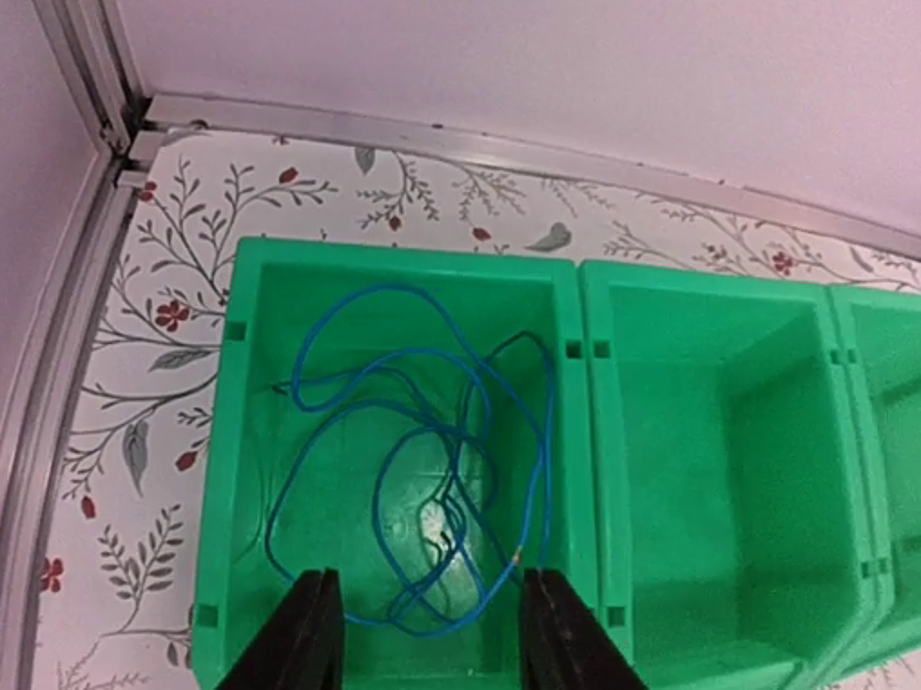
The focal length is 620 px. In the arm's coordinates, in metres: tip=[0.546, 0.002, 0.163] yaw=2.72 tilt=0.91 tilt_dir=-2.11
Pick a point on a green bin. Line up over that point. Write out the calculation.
Green bin: at (461, 676)
Spot straight below the gripper: (375, 579)
Offset right in the picture ≈ 0.035 m
Offset up in the picture ≈ -0.042 m
Picture right, in the arm's axes = (cos(yaw), sin(yaw)) = (cos(2.72), sin(2.72)) = (-0.912, 0.409)
Picture up, in the arm's axes = (-sin(yaw), cos(yaw)) = (-0.409, -0.912)
Move = offset right × picture right + offset up × picture up = 0.035 × (-0.912, 0.409) + (-0.042) × (-0.409, -0.912) = (-0.015, 0.053) m
Goal = tip + move = (0.546, 0.002) + (-0.015, 0.053) = (0.531, 0.055) m
Distance to move = √((-0.015)² + 0.053²) = 0.055 m
Lined up to begin with (within 0.02 m)? 0.055 ≥ 0.02, so no
